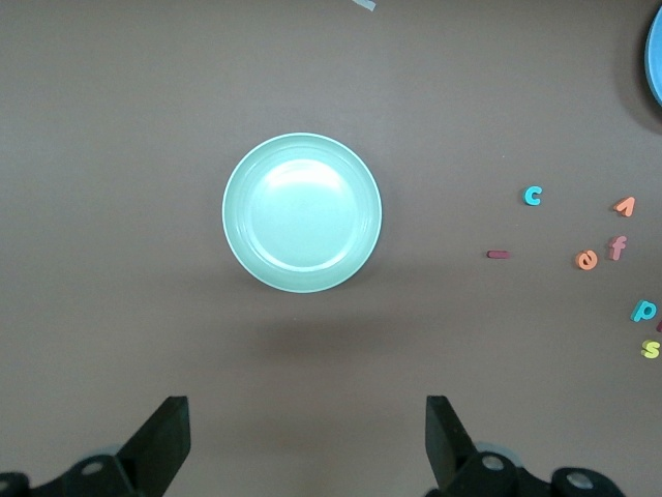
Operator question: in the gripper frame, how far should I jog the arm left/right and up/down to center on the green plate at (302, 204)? left 3.1 cm and up 9.3 cm
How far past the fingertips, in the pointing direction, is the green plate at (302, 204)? ~36.0 cm
